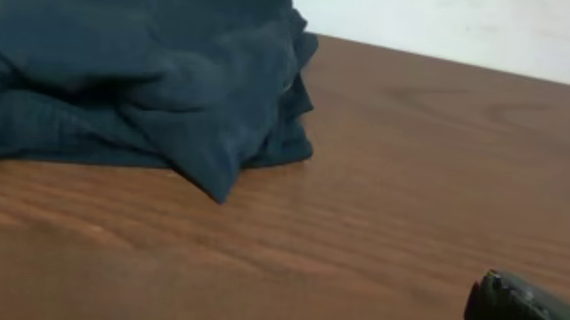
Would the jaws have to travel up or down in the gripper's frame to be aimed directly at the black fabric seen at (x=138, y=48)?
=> down
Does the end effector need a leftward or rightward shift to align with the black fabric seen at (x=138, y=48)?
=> left
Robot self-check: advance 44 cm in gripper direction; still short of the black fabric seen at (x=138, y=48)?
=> no
